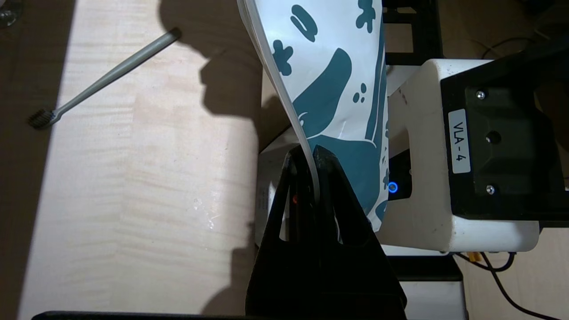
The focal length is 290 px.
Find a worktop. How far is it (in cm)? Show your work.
Position in the image: (133, 178)
Opposite edges: (47, 156), (256, 165)
Size in pixels = √((256 − 47)² + (165 − 156)²) = 209 px
Physical size ≈ 21.0 cm
Distance = focal length × physical size / size in pixels = 290 × 21.0 / 209 = 29.1 cm
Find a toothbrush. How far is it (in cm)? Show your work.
Position in the image: (102, 80)
Opposite edges: (31, 126), (181, 34)
Size in pixels = √((181 − 31)² + (126 − 34)²) = 176 px
Physical size ≈ 17.7 cm
Distance = focal length × physical size / size in pixels = 290 × 17.7 / 176 = 29.2 cm
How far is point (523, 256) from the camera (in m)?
1.090
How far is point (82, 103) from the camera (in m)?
0.299
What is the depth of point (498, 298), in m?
1.016
